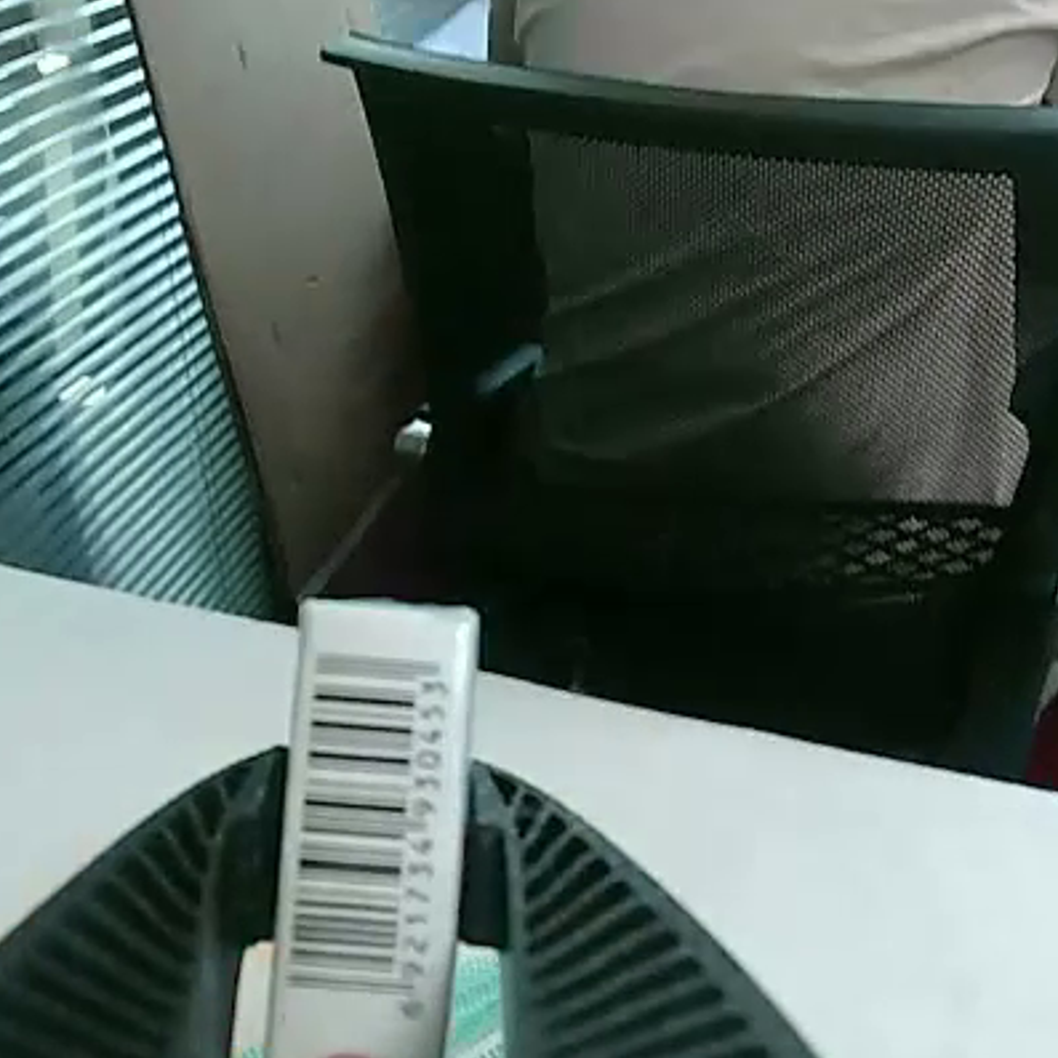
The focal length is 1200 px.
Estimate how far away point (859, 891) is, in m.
0.50
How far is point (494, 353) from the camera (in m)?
0.90
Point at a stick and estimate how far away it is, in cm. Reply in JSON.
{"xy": [363, 859], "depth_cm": 12.0}
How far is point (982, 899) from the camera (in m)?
0.49
